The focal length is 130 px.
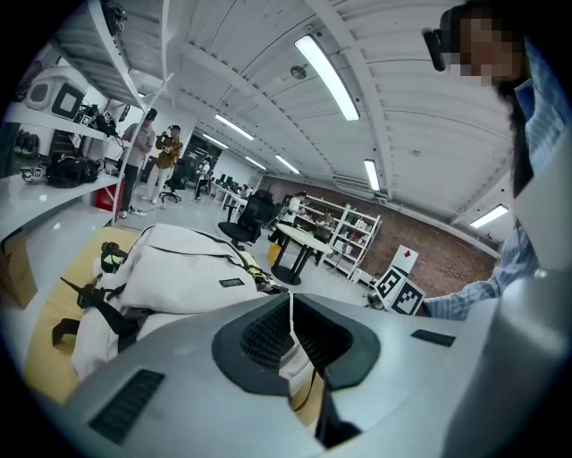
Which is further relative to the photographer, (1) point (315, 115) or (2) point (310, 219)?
(2) point (310, 219)

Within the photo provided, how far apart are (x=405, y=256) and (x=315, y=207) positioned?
322.9 centimetres

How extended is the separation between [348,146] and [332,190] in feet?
7.014

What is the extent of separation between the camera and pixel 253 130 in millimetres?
3580

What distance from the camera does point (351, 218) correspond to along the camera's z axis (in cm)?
405.2

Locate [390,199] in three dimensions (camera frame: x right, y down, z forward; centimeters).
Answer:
(306.9, -89.9, 354.1)

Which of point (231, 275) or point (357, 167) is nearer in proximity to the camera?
point (231, 275)

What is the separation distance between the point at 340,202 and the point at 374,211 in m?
1.191

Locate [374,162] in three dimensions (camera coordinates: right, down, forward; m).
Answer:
(1.616, -1.257, 2.173)

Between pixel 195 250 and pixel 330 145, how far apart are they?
11.819ft

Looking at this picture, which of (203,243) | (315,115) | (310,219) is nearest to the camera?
(203,243)

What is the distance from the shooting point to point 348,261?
376.5 centimetres

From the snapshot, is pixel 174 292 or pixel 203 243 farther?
pixel 203 243

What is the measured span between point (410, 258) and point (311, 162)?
408.6 cm

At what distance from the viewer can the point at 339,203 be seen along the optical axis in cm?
447.1

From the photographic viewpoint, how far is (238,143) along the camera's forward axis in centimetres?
469.9

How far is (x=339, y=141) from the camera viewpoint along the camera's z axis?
2.662 meters

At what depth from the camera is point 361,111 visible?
1.581 meters

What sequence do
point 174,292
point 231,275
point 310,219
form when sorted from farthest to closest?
point 310,219
point 231,275
point 174,292

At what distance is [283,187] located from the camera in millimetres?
5330

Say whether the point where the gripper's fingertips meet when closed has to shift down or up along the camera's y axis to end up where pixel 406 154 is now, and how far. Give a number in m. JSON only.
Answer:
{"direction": "up", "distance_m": 1.430}

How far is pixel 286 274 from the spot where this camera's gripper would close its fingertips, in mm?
2256

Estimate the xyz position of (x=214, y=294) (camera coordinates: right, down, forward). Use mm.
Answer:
(-127, 112, 196)

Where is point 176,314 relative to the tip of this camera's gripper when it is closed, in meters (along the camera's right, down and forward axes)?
(-0.163, 0.064, 0.023)

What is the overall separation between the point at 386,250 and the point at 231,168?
5.895m

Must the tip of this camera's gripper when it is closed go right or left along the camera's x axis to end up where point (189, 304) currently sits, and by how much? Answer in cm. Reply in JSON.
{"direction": "left", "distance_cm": 15.4}

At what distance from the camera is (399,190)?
301.2cm
